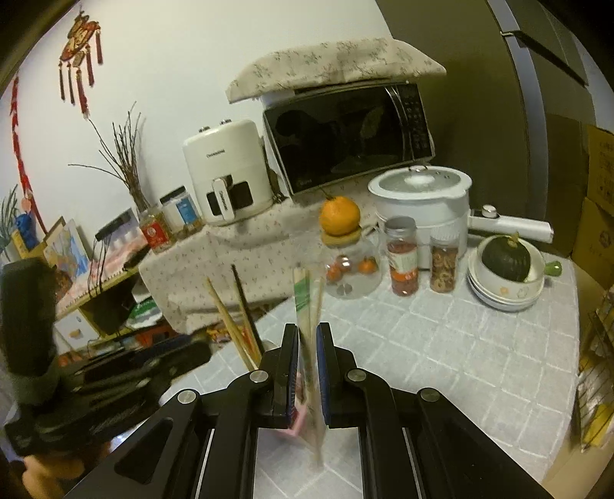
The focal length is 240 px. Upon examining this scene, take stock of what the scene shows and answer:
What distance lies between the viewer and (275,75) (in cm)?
39.9

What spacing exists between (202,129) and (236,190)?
0.232 m

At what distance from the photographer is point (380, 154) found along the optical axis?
565 mm

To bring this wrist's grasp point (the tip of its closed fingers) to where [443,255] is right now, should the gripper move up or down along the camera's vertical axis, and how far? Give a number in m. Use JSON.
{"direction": "up", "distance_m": 0.063}

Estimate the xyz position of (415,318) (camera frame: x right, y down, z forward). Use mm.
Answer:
(189, 86, 386)

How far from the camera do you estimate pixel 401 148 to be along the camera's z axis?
0.560 meters

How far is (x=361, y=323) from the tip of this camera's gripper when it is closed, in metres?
0.311

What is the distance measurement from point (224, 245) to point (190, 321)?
313mm

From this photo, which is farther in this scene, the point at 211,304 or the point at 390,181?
the point at 211,304

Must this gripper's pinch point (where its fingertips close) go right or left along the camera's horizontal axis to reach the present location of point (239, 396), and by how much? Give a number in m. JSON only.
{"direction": "left", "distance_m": 0.024}

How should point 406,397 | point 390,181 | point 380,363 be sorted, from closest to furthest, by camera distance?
point 406,397 → point 380,363 → point 390,181

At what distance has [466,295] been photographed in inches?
14.94

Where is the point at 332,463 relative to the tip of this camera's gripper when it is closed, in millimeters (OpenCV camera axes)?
(30, 214, 99)

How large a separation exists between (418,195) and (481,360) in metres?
0.298

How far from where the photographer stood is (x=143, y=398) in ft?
0.275

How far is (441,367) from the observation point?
0.291 meters

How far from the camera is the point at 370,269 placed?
18.79 inches

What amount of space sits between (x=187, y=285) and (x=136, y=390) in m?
0.690

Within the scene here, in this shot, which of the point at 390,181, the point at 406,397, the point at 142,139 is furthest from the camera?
the point at 142,139

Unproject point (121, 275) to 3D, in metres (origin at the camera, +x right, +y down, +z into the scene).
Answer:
(-0.676, 0.020, 0.656)

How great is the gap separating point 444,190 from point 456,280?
0.604ft

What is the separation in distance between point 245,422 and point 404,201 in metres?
0.423

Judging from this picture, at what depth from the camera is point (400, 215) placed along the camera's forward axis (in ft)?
1.363

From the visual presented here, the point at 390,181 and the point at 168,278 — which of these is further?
the point at 168,278

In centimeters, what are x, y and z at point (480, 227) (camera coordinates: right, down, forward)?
(36.0, -8.9, 39.4)

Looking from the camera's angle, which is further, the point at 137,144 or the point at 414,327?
the point at 137,144

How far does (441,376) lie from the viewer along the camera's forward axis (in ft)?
0.921
